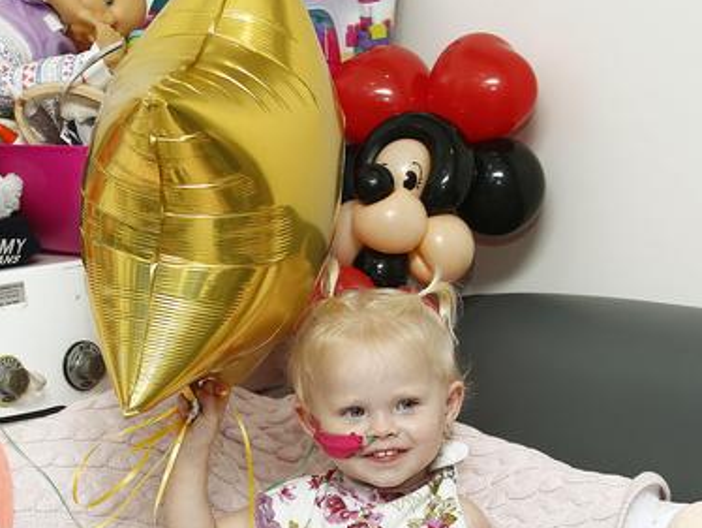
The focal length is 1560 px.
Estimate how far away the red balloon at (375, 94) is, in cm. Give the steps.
Opposite edges: (342, 111), (427, 66)
True size: about 13.1 cm
Size in the image = sqrt((427 - 342)^2 + (111 - 66)^2) = 96 px
Distance = focal length * true size / size in the image = 1560 * 13.1 / 96 = 212.9 cm
